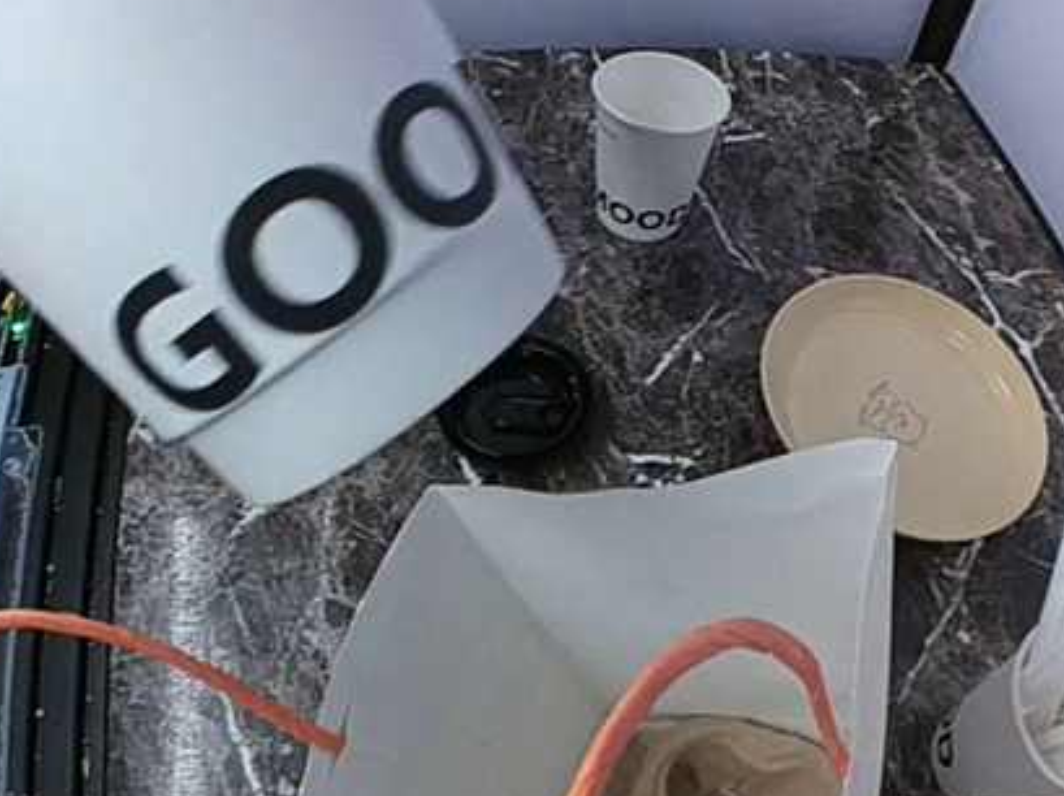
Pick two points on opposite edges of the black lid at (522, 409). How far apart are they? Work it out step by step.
True size ~ 8.5 cm
Edge pixels: (468, 455), (580, 362)
Size in the image = sqrt((580 - 468)**2 + (455 - 362)**2) = 146 px
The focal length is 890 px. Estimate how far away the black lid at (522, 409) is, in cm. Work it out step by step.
Distance from the camera = focal length * true size / size in the image = 890 * 8.5 / 146 = 51.8 cm
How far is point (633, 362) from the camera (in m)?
0.548
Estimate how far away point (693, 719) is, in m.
0.424
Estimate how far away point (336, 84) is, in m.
0.091
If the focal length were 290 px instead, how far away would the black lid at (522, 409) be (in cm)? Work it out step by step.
Distance from the camera = focal length * true size / size in the image = 290 * 8.5 / 146 = 16.9 cm
